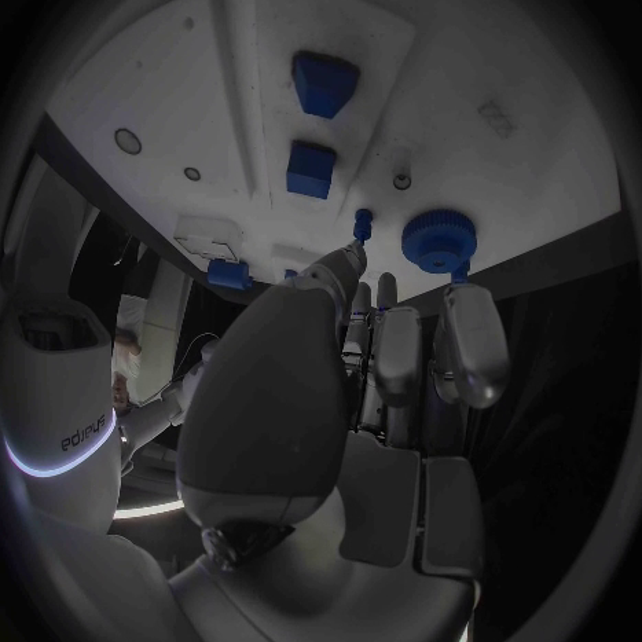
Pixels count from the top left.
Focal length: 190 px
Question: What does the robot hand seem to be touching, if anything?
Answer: Seemingly a small blue peg-like part, at a fingertip

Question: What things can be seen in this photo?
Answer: Robot hand, robot arm, pale board, blue gear, blue blocks, small blue parts

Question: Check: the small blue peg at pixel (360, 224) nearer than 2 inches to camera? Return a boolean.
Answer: False

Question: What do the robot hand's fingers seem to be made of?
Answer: Grey metal or hard plastic

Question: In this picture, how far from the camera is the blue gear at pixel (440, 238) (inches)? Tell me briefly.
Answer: Looks like 4 inches.

